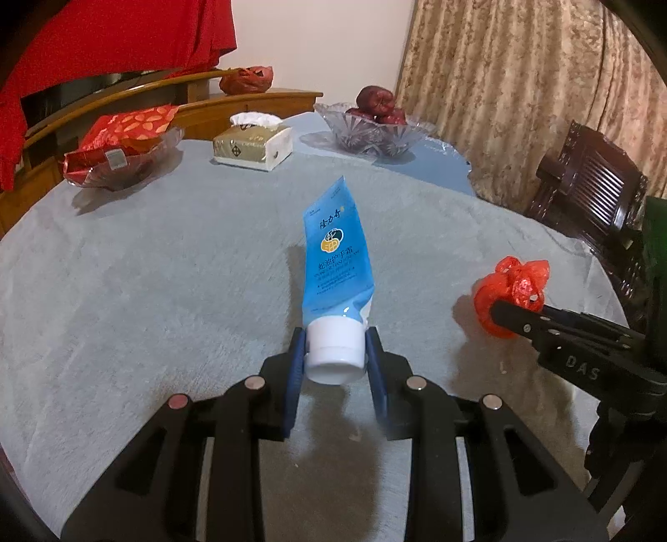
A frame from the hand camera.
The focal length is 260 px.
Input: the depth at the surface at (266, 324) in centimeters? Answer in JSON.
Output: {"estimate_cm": 17.5}
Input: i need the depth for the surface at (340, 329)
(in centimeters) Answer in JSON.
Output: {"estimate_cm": 10.7}
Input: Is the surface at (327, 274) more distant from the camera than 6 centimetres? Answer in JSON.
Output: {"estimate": true}
